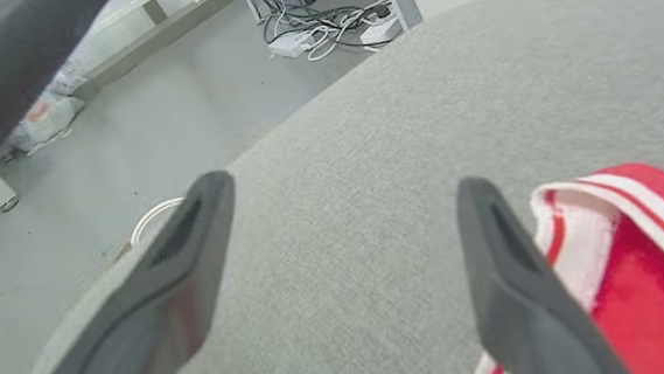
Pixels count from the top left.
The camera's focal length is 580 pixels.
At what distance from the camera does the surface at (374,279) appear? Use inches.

Approximately 10.3 inches.

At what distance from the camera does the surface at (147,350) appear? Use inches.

Approximately 2.9 inches.

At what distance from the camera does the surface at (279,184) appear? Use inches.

Approximately 15.0 inches.

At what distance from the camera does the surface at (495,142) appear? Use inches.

Approximately 11.9 inches.

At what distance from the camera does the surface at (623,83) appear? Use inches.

Approximately 11.6 inches.

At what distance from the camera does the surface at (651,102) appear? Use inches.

Approximately 10.7 inches.

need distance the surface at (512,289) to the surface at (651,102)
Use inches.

Approximately 9.4 inches.

